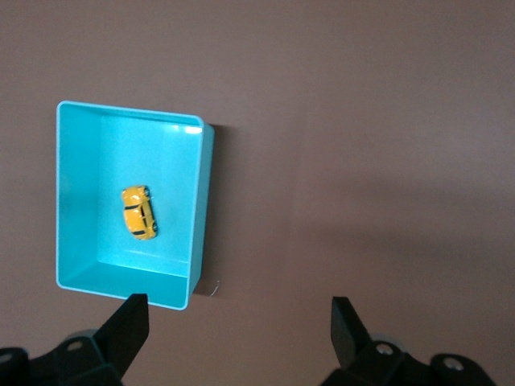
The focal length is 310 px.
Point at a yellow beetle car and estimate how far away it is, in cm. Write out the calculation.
Pixel: (140, 221)
Endpoints: (132, 187), (144, 239)
Apparent size = sqrt((144 - 132)^2 + (239 - 187)^2) = 53 px
Real size ≈ 10.2 cm
Distance from the camera = focal length * real size / apparent size = 310 * 10.2 / 53 = 59.7 cm
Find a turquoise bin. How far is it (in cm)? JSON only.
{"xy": [113, 149], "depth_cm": 59.6}
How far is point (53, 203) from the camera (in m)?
0.629
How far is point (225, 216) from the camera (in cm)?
59.2
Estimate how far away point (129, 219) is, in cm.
57.7
